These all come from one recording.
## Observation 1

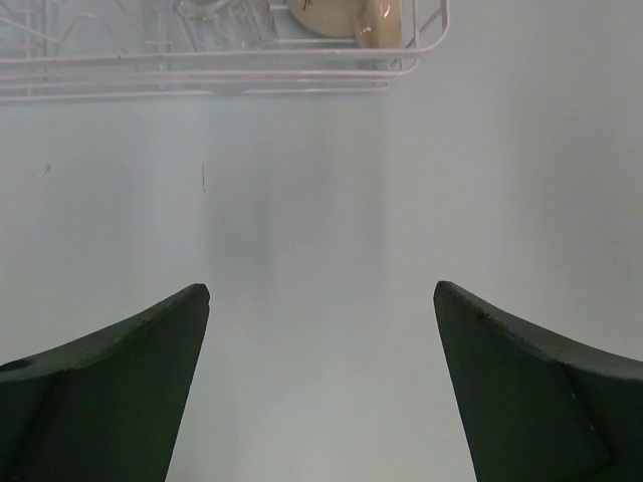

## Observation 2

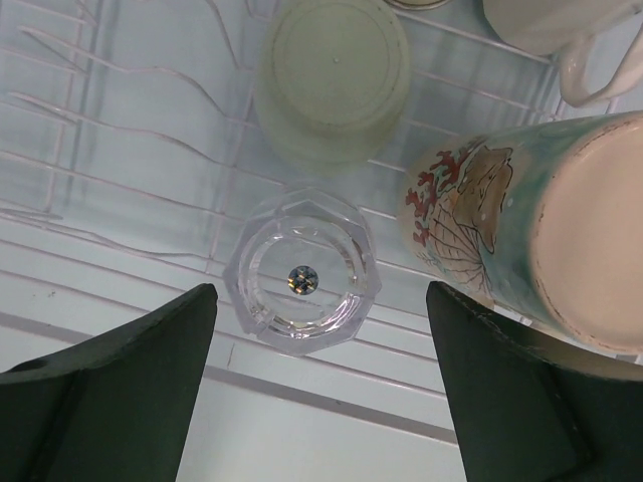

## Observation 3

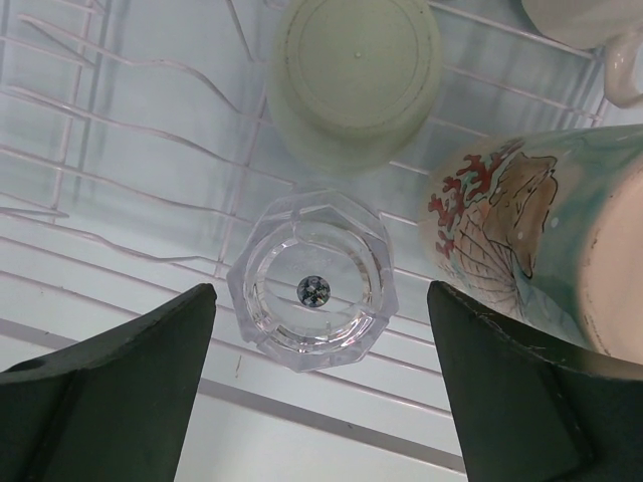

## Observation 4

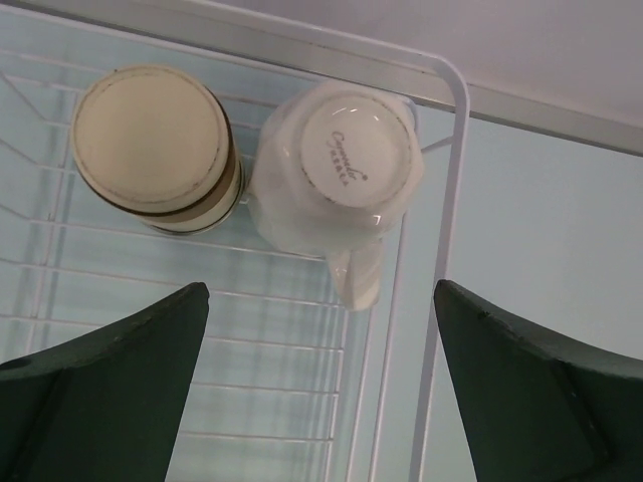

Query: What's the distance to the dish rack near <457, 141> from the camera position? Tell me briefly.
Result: Roughly 29.2 centimeters from the viewpoint.
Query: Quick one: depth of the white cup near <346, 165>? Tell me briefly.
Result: Roughly 14.6 centimeters from the viewpoint.
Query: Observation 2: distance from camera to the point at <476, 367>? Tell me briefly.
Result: Close to 10.1 centimeters.
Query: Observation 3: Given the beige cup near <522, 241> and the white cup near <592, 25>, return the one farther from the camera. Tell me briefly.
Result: Looks like the white cup.
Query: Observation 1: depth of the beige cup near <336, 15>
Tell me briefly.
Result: I'd estimate 30.1 centimeters.
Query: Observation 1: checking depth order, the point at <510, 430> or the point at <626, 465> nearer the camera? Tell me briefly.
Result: The point at <626, 465>, I think.
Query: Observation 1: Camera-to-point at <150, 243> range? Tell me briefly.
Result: About 34.5 centimeters from the camera.
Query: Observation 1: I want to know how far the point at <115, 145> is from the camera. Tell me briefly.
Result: 34.5 centimeters.
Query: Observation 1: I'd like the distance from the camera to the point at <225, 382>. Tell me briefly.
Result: The camera is 34.6 centimeters from the point at <225, 382>.
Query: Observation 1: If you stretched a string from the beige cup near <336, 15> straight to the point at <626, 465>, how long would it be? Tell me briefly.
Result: Around 32.3 centimeters.
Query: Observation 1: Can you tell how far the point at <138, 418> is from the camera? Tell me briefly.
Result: Roughly 9.5 centimeters from the viewpoint.
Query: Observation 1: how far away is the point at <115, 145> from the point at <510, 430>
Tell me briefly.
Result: About 36.6 centimeters apart.
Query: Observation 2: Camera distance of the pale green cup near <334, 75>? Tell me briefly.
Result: Roughly 13.8 centimeters from the viewpoint.
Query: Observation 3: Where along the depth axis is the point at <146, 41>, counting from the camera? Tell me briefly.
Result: 23.9 centimeters from the camera.
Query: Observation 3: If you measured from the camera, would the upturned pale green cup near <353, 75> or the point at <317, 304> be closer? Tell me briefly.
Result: The upturned pale green cup near <353, 75>.
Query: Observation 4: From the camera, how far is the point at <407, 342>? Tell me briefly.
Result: 28.3 centimeters, roughly.
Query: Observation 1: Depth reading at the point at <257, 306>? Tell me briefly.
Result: Close to 34.7 centimeters.
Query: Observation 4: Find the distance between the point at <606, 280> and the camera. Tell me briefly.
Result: About 31.0 centimeters from the camera.
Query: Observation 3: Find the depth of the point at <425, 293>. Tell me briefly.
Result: Looks like 26.5 centimeters.
